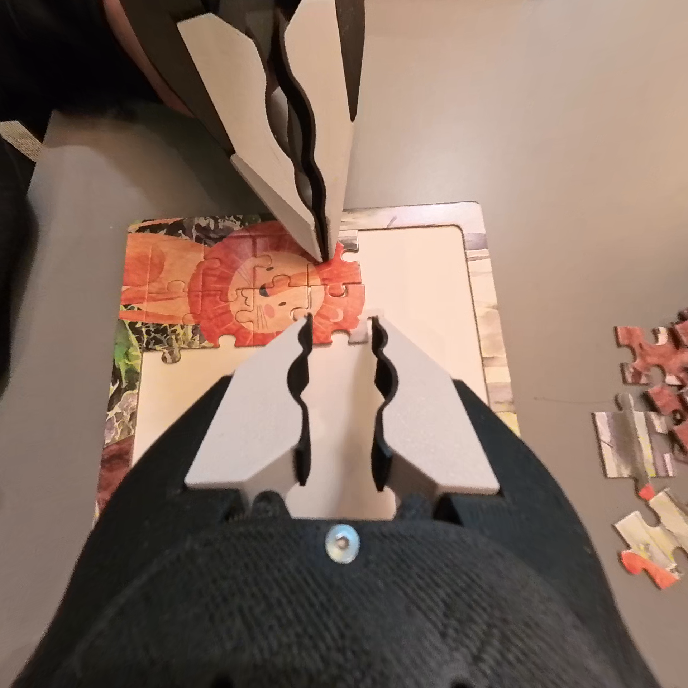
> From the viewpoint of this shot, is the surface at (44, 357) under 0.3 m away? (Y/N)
Y
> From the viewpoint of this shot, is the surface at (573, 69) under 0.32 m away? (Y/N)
Y
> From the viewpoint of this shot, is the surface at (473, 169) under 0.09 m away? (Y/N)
N
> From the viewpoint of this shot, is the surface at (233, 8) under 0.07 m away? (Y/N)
N
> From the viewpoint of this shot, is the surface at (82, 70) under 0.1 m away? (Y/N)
N
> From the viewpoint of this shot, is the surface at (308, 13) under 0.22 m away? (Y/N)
Y
